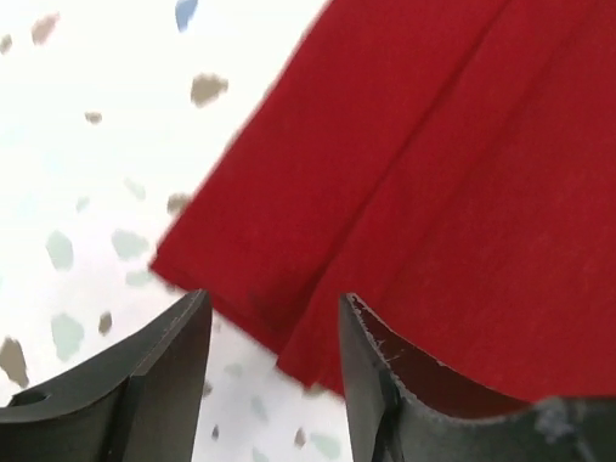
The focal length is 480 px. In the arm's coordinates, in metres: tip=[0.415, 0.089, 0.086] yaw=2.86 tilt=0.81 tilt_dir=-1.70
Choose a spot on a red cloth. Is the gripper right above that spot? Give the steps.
Red cloth: at (457, 158)
Where the gripper would land: (305, 269)
Offset right in the image ~ 0.068 m
Offset up in the image ~ 0.052 m
Image right, in the arm's axes = (cos(yaw), sin(yaw)) = (cos(2.86), sin(2.86)) = (-0.961, 0.278)
Image up, in the arm's axes = (-sin(yaw), cos(yaw)) = (-0.278, -0.961)
Move = offset right * image right + offset up * image up = 0.068 * (-0.961, 0.278) + 0.052 * (-0.278, -0.961) = (-0.080, -0.031) m
New position = tip + move = (0.415, 0.089) + (-0.080, -0.031) = (0.335, 0.058) m
Length of the move = sqrt((-0.080)**2 + (-0.031)**2) = 0.086 m
Lined up (within 0.02 m)? 0.086 >= 0.02, so no
